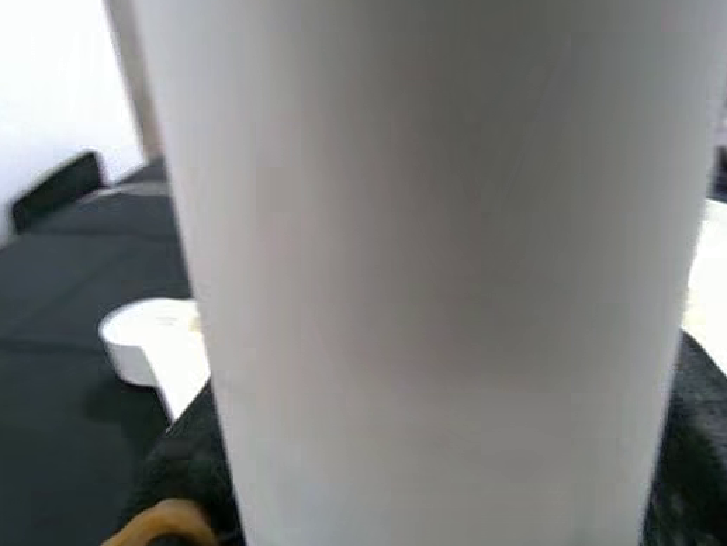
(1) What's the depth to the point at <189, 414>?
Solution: 7.2 cm.
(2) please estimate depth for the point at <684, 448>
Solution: 6.0 cm.
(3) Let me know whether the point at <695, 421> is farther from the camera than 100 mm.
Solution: Nope.
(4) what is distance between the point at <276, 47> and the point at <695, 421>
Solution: 5.7 cm.
